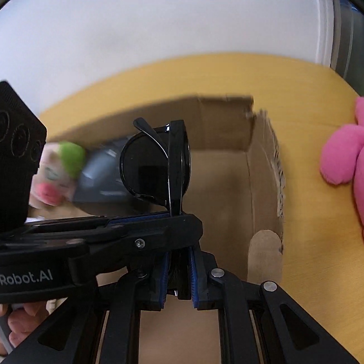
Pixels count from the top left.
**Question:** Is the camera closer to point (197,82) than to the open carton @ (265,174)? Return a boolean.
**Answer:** false

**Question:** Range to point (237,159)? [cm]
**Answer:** 18.8

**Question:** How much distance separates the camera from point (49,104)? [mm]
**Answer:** 514

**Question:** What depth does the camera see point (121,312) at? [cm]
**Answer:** 4.9

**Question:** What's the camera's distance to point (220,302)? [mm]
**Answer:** 62

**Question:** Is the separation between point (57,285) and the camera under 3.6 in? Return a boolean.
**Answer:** true

